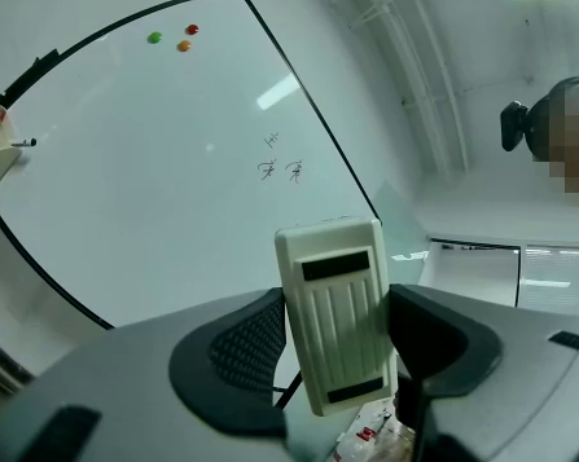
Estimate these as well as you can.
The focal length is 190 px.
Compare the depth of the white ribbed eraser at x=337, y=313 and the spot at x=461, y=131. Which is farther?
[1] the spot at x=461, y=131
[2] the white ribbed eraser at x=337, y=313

1

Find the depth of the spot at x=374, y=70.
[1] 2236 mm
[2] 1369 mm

2

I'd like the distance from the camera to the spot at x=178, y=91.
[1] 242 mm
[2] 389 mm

2

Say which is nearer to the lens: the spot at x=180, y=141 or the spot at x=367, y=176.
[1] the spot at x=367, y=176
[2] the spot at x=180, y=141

2

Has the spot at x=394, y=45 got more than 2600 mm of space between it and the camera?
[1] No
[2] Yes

1

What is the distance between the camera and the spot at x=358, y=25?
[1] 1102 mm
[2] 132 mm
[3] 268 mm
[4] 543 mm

1

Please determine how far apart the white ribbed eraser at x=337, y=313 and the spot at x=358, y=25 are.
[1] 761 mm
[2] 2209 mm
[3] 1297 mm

2

